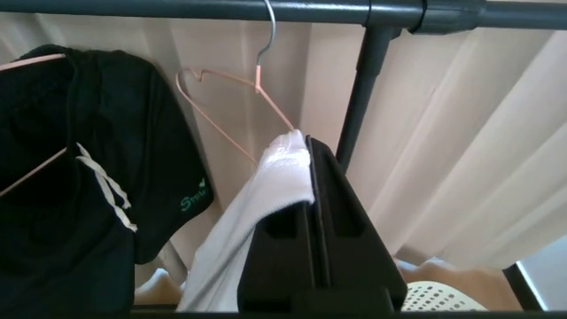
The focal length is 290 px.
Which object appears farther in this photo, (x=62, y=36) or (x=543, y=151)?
(x=543, y=151)

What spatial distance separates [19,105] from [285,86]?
1.218ft

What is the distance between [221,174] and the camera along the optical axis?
2.307 ft

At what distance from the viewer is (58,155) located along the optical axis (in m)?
0.378

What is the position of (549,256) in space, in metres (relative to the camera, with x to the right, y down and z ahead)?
(1.067, 0.386, 1.139)

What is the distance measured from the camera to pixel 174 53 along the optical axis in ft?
1.488

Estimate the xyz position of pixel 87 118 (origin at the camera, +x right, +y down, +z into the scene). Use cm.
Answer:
(-24.9, -5.3, 36.9)

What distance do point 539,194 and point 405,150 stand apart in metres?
0.517

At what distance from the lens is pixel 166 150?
494 millimetres

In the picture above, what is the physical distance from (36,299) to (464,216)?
1.116m

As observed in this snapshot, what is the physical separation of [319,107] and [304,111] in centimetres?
2.9

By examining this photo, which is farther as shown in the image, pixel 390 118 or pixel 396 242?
pixel 396 242

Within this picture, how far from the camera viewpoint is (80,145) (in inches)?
14.71

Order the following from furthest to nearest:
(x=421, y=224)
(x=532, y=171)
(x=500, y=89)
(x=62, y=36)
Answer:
(x=421, y=224) → (x=532, y=171) → (x=500, y=89) → (x=62, y=36)

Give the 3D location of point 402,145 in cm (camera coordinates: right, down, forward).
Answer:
(28.4, -3.2, 67.5)

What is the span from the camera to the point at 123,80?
1.276 feet

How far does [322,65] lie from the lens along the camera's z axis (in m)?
0.464

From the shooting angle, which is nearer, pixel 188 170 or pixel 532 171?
pixel 188 170

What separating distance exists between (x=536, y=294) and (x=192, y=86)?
60.79 inches

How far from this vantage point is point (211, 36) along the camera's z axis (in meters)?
0.446

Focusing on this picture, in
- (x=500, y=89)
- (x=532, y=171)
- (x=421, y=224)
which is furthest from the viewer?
(x=421, y=224)

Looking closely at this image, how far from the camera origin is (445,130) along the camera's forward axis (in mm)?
642

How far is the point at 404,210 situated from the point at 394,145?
13.73 inches
